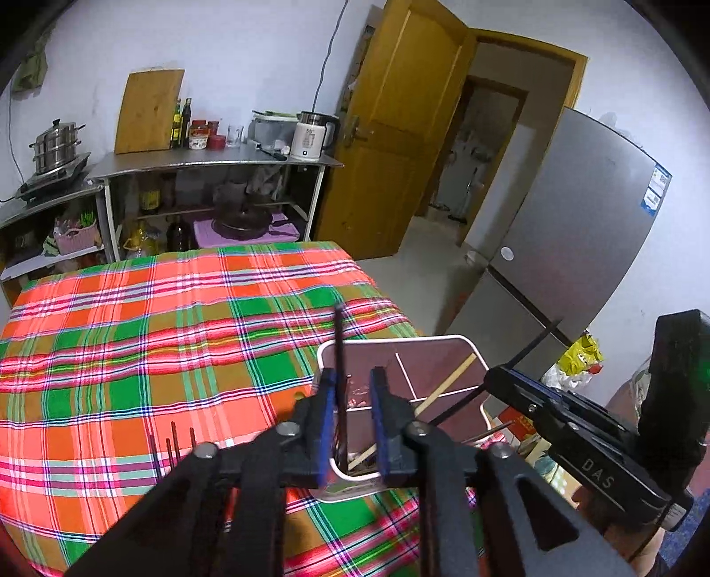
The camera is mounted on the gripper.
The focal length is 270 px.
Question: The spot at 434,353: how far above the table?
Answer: It's 12.1 centimetres up.

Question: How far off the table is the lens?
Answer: It's 28.4 centimetres up.

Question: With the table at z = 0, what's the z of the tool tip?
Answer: The drop is 17.6 centimetres.

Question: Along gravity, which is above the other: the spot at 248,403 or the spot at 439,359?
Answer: The spot at 439,359 is higher.

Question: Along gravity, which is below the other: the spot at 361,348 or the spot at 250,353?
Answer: It's the spot at 250,353.

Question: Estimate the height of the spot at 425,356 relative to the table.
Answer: It's 11.8 centimetres up.

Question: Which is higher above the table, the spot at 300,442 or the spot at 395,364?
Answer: It's the spot at 300,442.

